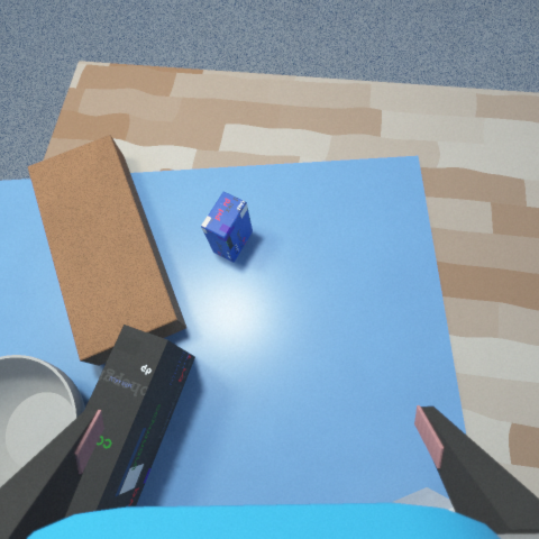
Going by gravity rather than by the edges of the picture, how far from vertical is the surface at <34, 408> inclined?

90°

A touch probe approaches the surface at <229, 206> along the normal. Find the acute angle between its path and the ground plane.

90°

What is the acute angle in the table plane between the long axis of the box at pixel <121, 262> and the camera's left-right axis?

67°

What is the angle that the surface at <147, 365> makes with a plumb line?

90°

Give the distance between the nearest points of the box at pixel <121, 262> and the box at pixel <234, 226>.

5 centimetres

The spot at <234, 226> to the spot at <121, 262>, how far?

10 centimetres

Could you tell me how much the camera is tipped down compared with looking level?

71°

